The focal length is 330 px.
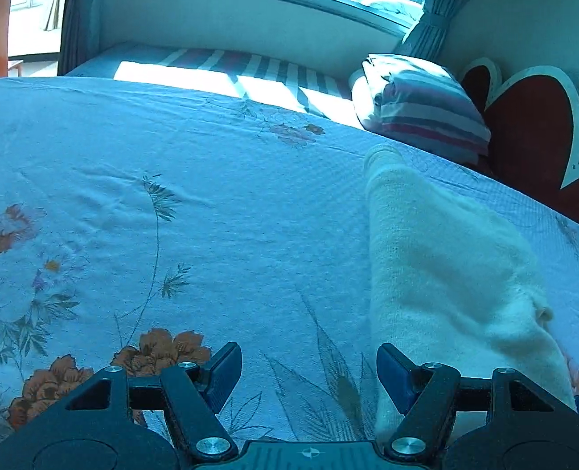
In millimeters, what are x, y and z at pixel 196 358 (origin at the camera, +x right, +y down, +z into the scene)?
(-52, 67, 171)

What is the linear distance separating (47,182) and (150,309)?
0.567ft

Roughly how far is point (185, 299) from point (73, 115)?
31.0 centimetres

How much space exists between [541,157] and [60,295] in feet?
4.816

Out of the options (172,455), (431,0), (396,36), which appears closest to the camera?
(172,455)

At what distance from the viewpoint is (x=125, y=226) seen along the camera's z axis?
0.748 feet

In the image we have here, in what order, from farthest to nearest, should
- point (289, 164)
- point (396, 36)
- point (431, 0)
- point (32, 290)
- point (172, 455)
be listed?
point (396, 36) > point (431, 0) > point (289, 164) > point (32, 290) > point (172, 455)

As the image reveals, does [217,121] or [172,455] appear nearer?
[172,455]

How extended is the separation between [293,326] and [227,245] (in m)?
0.079

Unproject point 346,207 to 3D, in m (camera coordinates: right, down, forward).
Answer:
(0.055, -0.027, 0.321)

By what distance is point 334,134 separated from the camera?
0.455 metres

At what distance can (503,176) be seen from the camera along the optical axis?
123.7cm

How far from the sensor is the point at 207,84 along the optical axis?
1200mm

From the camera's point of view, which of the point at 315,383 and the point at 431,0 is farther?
the point at 431,0

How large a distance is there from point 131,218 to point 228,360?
16.3 cm

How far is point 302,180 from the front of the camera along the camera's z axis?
33.5cm

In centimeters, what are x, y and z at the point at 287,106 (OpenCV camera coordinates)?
(-1.2, -48.9, 119.6)

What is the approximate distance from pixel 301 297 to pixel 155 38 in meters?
1.938

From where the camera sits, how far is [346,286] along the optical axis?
24.2 centimetres

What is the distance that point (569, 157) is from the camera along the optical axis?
0.877 m

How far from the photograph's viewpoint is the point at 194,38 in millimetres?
1588

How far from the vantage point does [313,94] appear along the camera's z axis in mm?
1403
